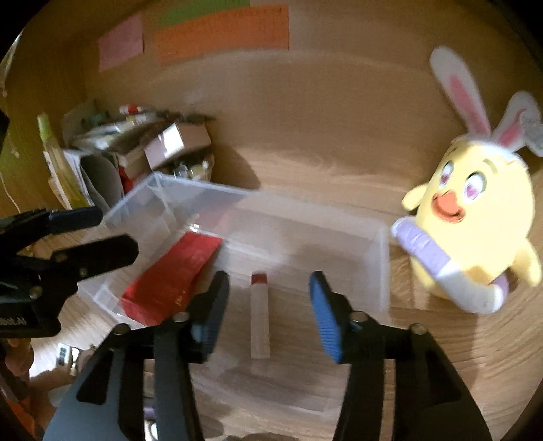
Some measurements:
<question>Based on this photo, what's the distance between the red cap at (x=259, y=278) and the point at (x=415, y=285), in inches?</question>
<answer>around 7.2 inches</answer>
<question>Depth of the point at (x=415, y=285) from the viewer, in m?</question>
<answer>around 0.194 metres</answer>
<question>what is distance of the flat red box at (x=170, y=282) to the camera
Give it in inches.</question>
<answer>around 7.1 inches</answer>
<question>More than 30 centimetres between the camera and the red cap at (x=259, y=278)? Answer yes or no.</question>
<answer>no</answer>
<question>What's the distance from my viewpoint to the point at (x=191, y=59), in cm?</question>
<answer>around 21.3 centimetres</answer>
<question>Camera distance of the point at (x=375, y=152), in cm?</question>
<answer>around 23.5 centimetres</answer>
